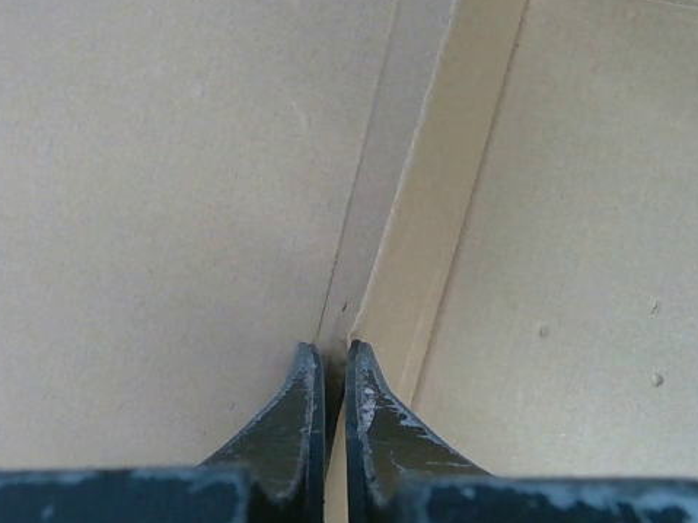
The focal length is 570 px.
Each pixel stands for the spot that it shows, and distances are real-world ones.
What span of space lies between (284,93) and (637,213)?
0.381ft

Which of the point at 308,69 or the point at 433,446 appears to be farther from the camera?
the point at 308,69

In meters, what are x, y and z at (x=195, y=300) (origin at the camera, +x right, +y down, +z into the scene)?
(-0.046, 0.012, 0.168)

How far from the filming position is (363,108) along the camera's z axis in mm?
155

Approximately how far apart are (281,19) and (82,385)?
129 mm

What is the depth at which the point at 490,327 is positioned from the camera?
18.4cm

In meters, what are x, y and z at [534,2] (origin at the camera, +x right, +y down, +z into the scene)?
(0.061, -0.085, 0.190)

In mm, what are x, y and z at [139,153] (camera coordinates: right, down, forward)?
(-65, -33, 176)

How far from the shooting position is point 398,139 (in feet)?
0.50

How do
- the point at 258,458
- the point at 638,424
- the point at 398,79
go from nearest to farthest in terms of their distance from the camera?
the point at 258,458, the point at 398,79, the point at 638,424

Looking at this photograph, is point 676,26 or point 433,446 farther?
point 676,26

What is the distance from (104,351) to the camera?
17.8 cm

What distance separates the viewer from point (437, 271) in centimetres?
18.0

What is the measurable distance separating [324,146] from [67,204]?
0.292ft

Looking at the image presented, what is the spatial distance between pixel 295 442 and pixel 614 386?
133 mm

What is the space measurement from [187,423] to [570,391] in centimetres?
12.0

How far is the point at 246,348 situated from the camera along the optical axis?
16.2 cm

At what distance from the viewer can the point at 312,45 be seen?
161 mm

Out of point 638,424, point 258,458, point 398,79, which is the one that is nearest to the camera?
point 258,458

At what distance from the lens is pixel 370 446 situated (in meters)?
0.08

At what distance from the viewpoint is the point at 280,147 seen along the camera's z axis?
16.2 centimetres

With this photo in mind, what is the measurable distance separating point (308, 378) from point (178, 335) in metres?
0.07
